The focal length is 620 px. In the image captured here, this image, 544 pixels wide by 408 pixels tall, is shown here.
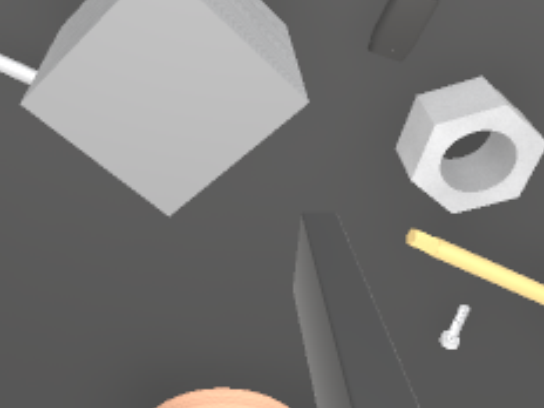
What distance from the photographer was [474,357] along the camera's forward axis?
30.9 centimetres

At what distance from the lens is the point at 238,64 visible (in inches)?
5.88

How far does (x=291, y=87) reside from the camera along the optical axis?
0.508 feet

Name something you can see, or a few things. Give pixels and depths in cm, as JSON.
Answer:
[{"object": "block", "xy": [170, 71], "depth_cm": 14.9}, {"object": "plug", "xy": [404, 15], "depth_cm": 19.4}]

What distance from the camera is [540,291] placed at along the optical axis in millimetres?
265

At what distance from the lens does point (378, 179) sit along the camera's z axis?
0.791ft

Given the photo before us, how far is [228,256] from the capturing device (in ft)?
0.851
